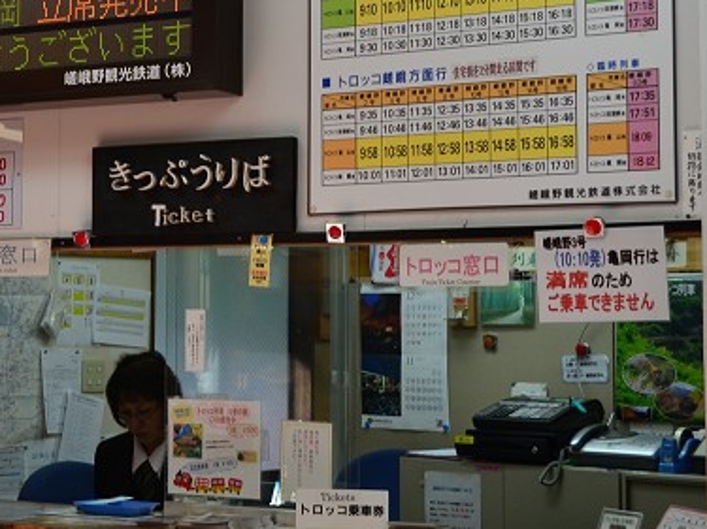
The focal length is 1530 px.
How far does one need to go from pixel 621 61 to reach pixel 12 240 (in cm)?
187

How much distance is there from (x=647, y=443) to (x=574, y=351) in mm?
726

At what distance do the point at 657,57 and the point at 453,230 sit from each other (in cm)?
65

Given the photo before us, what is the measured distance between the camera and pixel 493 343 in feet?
19.9

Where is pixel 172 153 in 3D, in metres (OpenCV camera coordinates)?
(-0.50, -0.31, 4.24)

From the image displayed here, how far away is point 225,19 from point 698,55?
4.03 feet

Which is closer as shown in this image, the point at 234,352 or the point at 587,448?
the point at 234,352

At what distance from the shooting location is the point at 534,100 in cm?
384

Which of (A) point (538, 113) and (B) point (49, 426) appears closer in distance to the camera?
(A) point (538, 113)

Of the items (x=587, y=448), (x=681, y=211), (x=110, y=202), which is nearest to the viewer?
(x=681, y=211)

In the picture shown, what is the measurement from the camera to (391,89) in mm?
4002

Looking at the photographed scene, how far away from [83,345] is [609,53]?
1.90 meters

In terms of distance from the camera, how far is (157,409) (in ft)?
14.8

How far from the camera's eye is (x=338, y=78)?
4077 mm

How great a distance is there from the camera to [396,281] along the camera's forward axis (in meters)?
4.03

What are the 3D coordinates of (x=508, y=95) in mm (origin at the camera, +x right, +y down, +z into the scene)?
(384, -425, 3872)

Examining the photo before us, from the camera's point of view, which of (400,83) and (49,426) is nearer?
(400,83)

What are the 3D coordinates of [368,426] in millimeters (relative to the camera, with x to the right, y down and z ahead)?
(53, 598, 5735)

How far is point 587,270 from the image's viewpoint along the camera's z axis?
12.3 ft

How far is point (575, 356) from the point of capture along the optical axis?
5.95m

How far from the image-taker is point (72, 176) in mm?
4440

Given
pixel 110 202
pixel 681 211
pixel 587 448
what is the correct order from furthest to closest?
pixel 587 448
pixel 110 202
pixel 681 211

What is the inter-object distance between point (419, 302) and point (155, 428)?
5.64 feet
